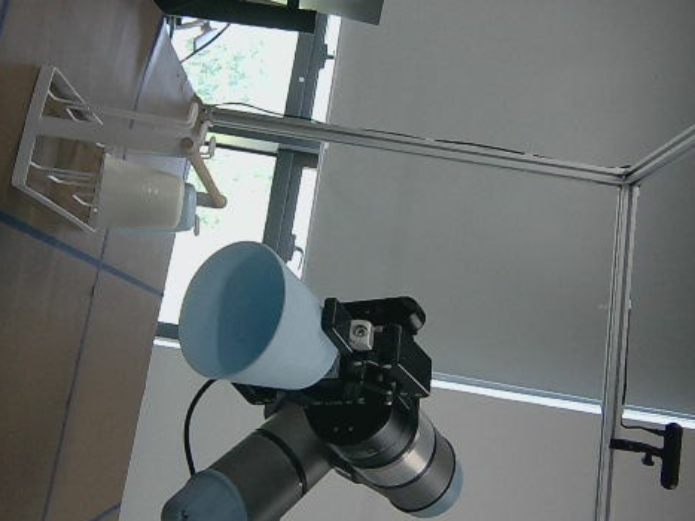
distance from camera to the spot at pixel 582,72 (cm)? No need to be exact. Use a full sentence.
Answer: From the viewpoint of this photo, the spot at pixel 582,72 is 278 centimetres away.
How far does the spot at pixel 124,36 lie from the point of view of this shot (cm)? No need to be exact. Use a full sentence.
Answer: Seen from the camera, the spot at pixel 124,36 lies at a depth of 93 centimetres.
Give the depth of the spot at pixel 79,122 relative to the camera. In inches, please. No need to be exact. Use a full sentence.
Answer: From where the picture was taken, the spot at pixel 79,122 is about 28 inches away.
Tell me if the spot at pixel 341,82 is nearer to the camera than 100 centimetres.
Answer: no
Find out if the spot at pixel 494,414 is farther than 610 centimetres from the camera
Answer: no
